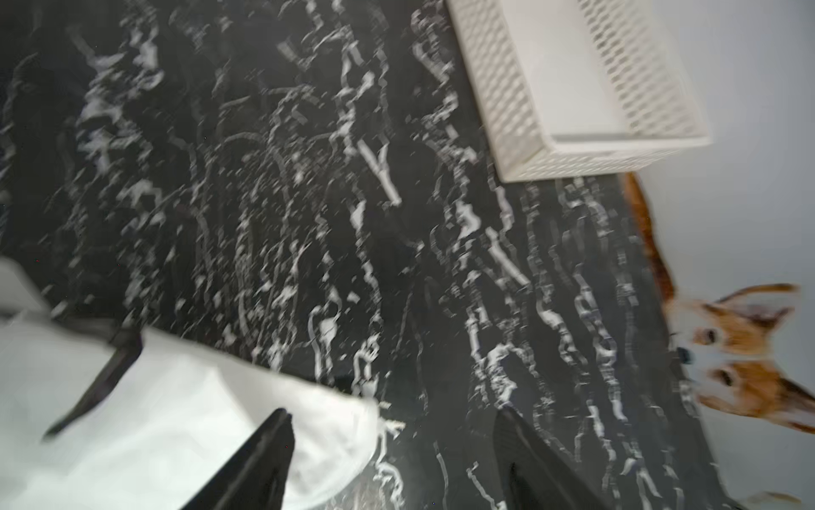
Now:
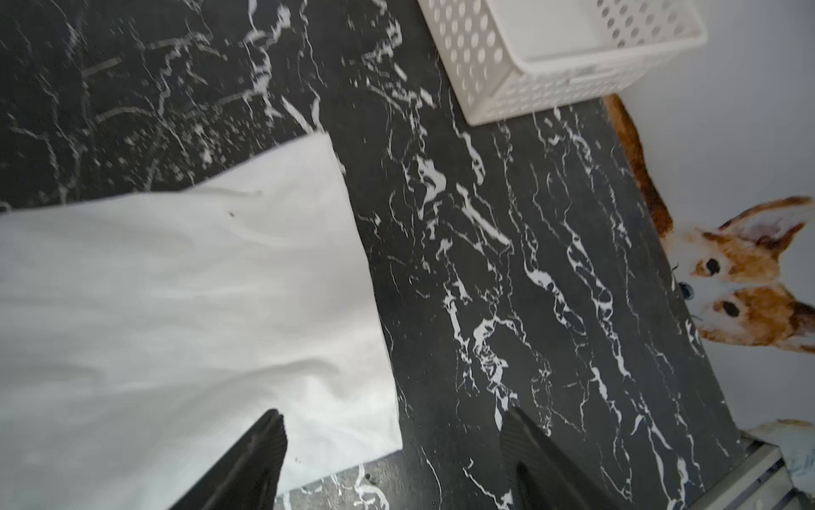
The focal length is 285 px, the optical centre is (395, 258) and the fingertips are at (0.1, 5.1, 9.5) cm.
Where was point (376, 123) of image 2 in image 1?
[427, 169]
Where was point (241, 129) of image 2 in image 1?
[325, 161]
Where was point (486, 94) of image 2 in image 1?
[520, 160]
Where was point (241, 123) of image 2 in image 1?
[326, 156]
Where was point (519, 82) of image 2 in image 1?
[548, 155]
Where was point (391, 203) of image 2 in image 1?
[432, 234]
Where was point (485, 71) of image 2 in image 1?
[521, 143]
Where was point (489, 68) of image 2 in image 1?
[525, 141]
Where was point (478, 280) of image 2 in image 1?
[497, 310]
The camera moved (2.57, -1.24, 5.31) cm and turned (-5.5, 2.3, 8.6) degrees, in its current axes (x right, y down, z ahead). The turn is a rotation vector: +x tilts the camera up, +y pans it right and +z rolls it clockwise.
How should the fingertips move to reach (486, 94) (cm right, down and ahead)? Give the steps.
Same point in image 1: (520, 160)
Lens distortion: small, but non-square pixels can throw off triangulation
Depth by eye ≈ 25.4 cm
Right of the camera ≈ 8.1 cm
Down from the camera ≈ -13.6 cm
From the fingertips = (right, down, depth) - fingertips = (8.1, -13.6, 25.4) - (0.1, 5.1, 9.5) = (8.0, -18.7, 15.9) cm
If I closed now, would that point be between the fingertips? no
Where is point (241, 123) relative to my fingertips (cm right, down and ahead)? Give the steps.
Same point in image 1: (326, 156)
Lens distortion: small
With the camera's turn undone = (326, 156) rotated by (5.5, -2.3, -8.6) degrees = (293, 136)
Parallax in x = 293 - 241 = 52 px
Pixels from centre = 293 - 395 = -102 px
Depth = (focal length * move right - pixels from centre * move ahead) / parallax = (285 * 2.57 - (-102) * 5.31) / 52 = (732.45 - (-541.62)) / 52 = 1274.07 / 52 = 24.5 cm
Right of the camera ≈ -13.2 cm
Down from the camera ≈ -10.8 cm
From the fingertips = (right, down, depth) - fingertips = (-13.2, -10.8, 24.5) - (0.1, 5.1, 9.5) = (-13.3, -15.9, 15.0) cm
If I closed now, would that point be between the fingertips? no
